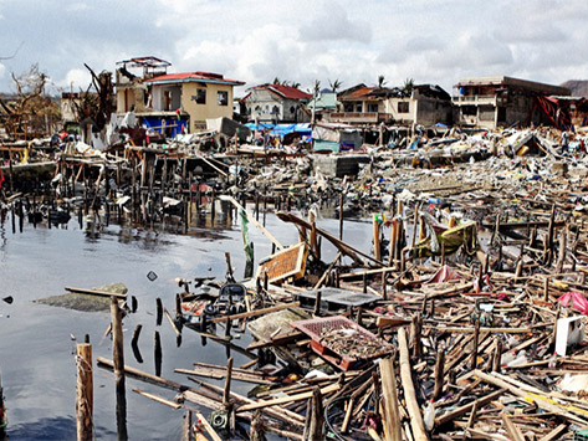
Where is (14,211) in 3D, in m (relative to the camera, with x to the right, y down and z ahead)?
(-13.07, -0.41, 28.15)

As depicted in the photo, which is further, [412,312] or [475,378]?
[412,312]

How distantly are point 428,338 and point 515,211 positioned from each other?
19.2 metres

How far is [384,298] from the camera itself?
13.8m

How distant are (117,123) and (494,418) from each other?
4194 centimetres

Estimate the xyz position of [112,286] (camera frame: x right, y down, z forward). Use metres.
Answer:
(-5.06, 1.84, 16.82)

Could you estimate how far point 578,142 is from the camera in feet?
141

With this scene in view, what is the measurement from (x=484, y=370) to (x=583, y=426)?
204 centimetres

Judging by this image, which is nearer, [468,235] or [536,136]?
[468,235]

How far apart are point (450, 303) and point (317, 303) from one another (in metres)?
2.97

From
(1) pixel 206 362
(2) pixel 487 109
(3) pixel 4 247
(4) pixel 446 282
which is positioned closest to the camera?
(1) pixel 206 362

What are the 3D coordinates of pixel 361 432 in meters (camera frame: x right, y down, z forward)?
(0.94, 2.99, 8.50)

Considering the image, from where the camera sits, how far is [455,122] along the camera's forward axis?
59.5 metres

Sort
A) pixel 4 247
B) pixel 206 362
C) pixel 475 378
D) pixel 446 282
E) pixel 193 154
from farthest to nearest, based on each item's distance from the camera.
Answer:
1. pixel 193 154
2. pixel 4 247
3. pixel 446 282
4. pixel 206 362
5. pixel 475 378

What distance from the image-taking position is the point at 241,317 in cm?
1337

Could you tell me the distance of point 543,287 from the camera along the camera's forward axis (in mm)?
13373

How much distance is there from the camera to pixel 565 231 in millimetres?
17165

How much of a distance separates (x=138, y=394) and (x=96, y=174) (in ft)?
100

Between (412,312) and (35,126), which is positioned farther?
(35,126)

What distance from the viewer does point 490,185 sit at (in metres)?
34.4

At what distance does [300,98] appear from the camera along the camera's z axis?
204 ft

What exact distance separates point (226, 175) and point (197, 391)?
3036 cm

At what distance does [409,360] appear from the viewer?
32.9 feet
